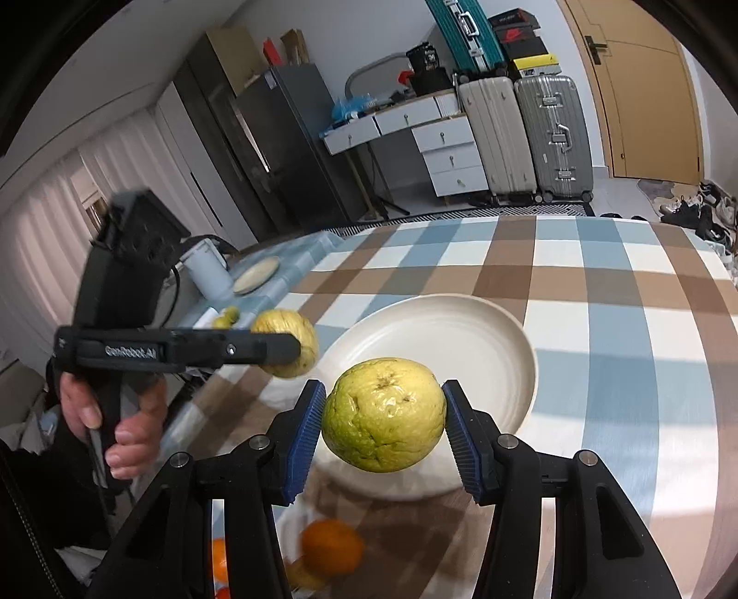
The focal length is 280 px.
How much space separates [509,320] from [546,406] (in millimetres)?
78

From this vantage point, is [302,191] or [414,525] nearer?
[414,525]

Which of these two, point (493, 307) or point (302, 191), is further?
point (302, 191)

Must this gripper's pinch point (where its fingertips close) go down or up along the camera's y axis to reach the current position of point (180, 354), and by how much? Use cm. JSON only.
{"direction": "up", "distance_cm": 1.9}

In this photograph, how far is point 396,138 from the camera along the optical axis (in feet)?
6.07

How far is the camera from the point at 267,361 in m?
0.15

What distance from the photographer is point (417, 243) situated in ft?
1.49

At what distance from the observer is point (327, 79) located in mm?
1644

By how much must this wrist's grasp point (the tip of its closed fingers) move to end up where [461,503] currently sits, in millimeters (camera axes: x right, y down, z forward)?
(51, 86, 24)

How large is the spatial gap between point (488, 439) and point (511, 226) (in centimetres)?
39.8

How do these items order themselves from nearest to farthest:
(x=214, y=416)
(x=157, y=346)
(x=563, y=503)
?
(x=563, y=503), (x=157, y=346), (x=214, y=416)

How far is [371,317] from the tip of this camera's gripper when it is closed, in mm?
173

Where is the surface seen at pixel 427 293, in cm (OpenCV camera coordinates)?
(5.5, -3.1, 34.1)

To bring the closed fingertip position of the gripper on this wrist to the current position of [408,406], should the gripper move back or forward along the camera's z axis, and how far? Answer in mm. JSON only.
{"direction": "back", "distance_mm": 33}

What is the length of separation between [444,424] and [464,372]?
5.29 inches

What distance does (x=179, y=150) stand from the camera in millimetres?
2199

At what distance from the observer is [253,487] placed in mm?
55

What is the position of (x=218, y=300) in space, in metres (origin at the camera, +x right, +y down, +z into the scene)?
(-0.624, -0.071, 0.953)

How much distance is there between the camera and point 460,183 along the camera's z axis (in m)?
1.55

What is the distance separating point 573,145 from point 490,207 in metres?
0.66

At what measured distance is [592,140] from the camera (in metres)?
1.25

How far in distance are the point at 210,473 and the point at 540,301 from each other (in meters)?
0.30

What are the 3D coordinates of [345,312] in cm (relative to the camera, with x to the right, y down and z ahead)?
(-4.9, -0.9, 37.8)

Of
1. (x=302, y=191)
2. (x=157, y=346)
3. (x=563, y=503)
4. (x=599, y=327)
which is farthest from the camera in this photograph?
(x=302, y=191)

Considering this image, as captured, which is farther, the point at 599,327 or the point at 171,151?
the point at 171,151

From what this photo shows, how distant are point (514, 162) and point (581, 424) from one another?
1.59 meters

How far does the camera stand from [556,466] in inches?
2.51
